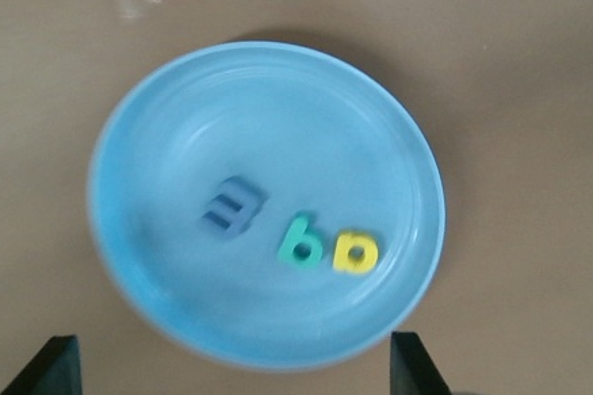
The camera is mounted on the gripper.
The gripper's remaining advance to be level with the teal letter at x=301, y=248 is 14.8 centimeters.
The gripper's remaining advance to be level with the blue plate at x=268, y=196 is 14.5 centimeters.
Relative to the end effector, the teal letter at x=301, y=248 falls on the right.
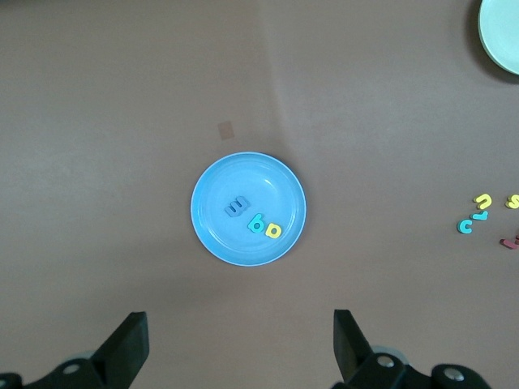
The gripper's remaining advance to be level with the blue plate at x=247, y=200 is 39.9 centimeters.
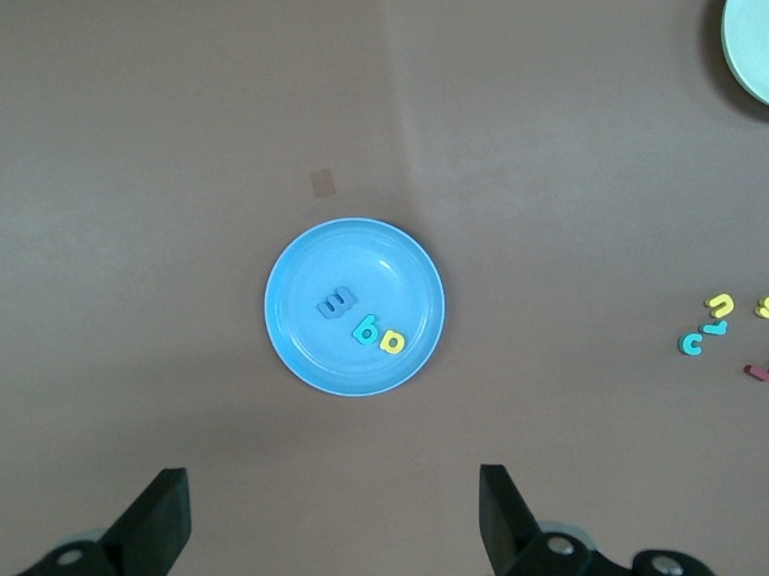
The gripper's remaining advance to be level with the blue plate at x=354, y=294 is 39.9 centimeters.
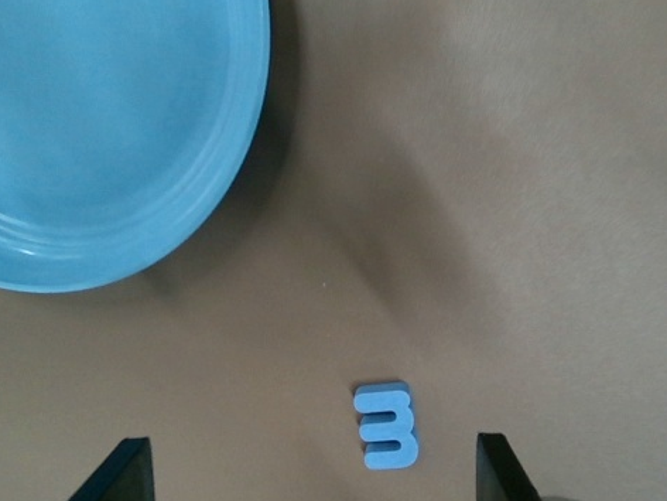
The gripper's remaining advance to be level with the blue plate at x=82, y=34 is 6.3 centimeters.
